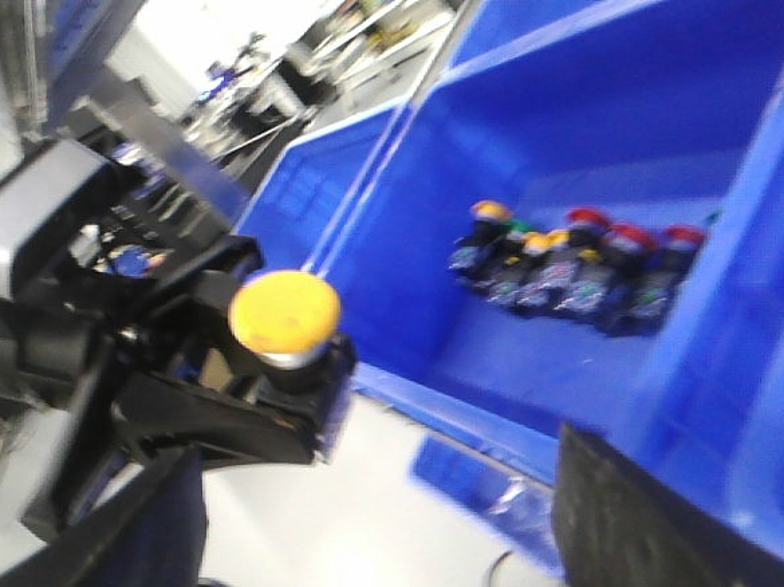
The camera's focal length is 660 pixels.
Is the gap between the fingertips and the yellow button at 284,311 smaller than 3 in? Yes or no? no
